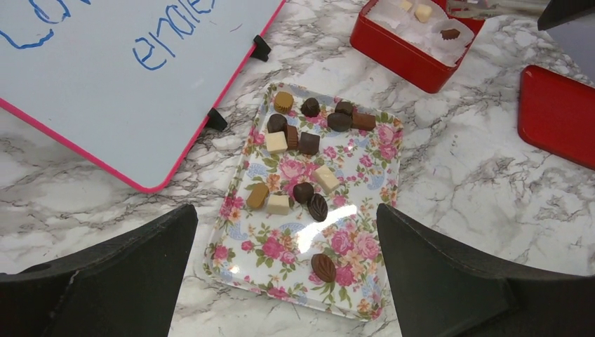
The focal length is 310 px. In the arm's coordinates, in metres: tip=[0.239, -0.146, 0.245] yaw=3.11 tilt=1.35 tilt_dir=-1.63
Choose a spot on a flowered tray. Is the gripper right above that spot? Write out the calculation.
Flowered tray: at (263, 247)
Spot straight below the gripper: (264, 279)
Error right in the image ~ -0.002 m
Error up in the image ~ 0.036 m
Image right, in the arm's axes = (cos(yaw), sin(yaw)) = (cos(3.11), sin(3.11)) = (-1.000, 0.032)
Image up, in the arm's axes = (-sin(yaw), cos(yaw)) = (-0.032, -1.000)
Move = error right * image right + error up * image up = -0.002 * (-1.000, 0.032) + 0.036 * (-0.032, -1.000) = (0.001, -0.036) m
New position = tip + move = (0.239, -0.146) + (0.001, -0.036) = (0.240, -0.182) m
Length of the move = sqrt(0.001**2 + (-0.036)**2) = 0.036 m
Lined up (within 0.02 m)? 0.036 >= 0.02, so no
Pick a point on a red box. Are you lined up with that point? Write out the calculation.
Red box: at (372, 40)
Spot straight below the gripper: (264, 279)
Error right in the image ~ 0.159 m
Error up in the image ~ 0.376 m
Image right, in the arm's axes = (cos(yaw), sin(yaw)) = (cos(3.11), sin(3.11)) = (-1.000, 0.032)
Image up, in the arm's axes = (-sin(yaw), cos(yaw)) = (-0.032, -1.000)
Move = error right * image right + error up * image up = 0.159 * (-1.000, 0.032) + 0.376 * (-0.032, -1.000) = (-0.171, -0.371) m
New position = tip + move = (0.239, -0.146) + (-0.171, -0.371) = (0.068, -0.517) m
Length of the move = sqrt((-0.171)**2 + (-0.371)**2) = 0.409 m
Lined up (within 0.02 m)? 0.409 >= 0.02, so no
